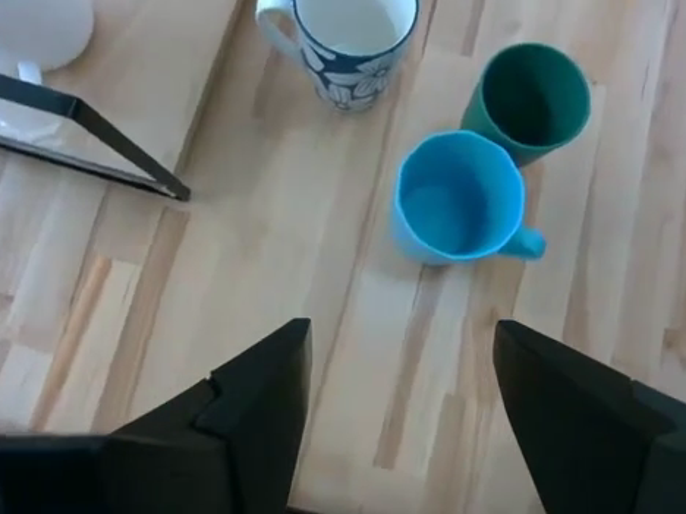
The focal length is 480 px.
Query: Which edge of the image, left or right, should be trimmed inward to remove the white mug at x=27, y=25 while keeping the blue mug at x=460, y=195?
Result: Left.
Query: To get the white mug at x=27, y=25 sliding away from the blue mug at x=460, y=195, which side of it do I hit, right or left, camera view?
Result: Right.
